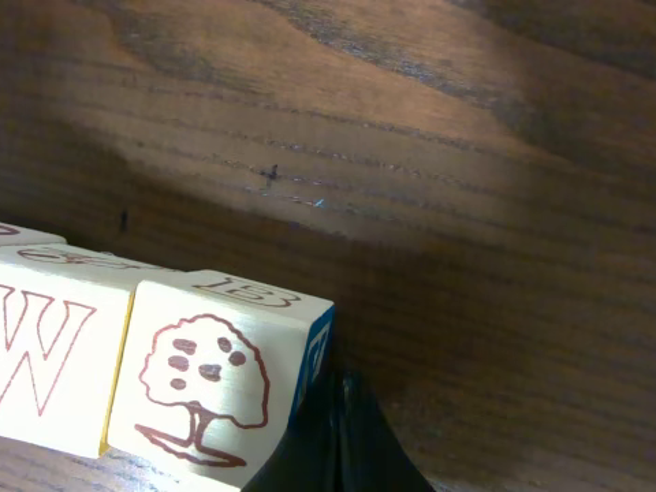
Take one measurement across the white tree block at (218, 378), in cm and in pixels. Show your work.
Real span ≈ 3.0 cm
Endpoints: (123, 358), (301, 396)
Span in pixels = sqrt((301 - 123)^2 + (396 - 358)^2) = 182 px
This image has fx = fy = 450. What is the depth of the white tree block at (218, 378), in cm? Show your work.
Depth = focal length * real span / span in pixels = 450 * 3.0 / 182 = 7.4 cm
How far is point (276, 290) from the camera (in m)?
0.093
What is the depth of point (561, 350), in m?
0.091
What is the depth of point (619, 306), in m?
0.089
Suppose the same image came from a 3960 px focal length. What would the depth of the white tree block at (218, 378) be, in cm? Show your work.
Depth = focal length * real span / span in pixels = 3960 * 3.0 / 182 = 65.3 cm
